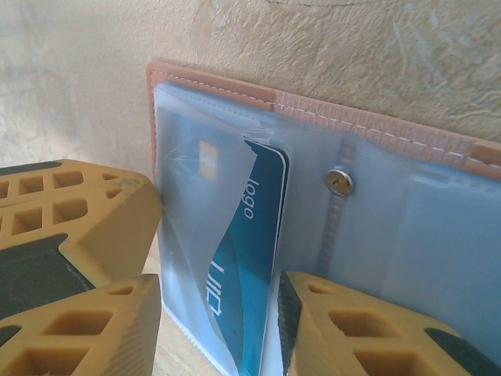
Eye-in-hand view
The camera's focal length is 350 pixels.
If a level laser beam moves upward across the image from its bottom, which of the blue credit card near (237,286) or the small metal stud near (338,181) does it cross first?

the blue credit card

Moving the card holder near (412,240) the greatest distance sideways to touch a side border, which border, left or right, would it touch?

left

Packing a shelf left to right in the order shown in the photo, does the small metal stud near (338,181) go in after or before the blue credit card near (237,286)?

after

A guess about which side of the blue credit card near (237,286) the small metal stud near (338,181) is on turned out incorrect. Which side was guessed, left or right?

left

